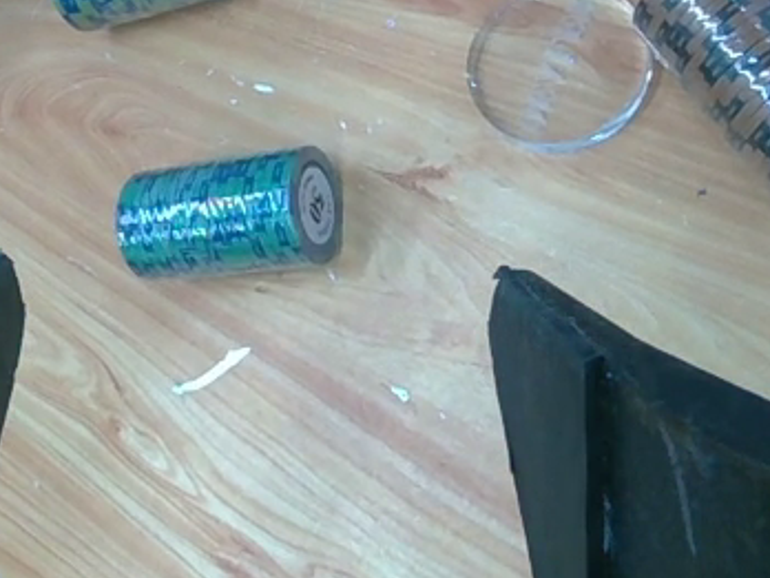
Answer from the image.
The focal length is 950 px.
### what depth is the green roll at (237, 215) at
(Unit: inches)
12.0

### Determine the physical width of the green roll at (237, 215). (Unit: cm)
3.6

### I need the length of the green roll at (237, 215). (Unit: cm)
7.8

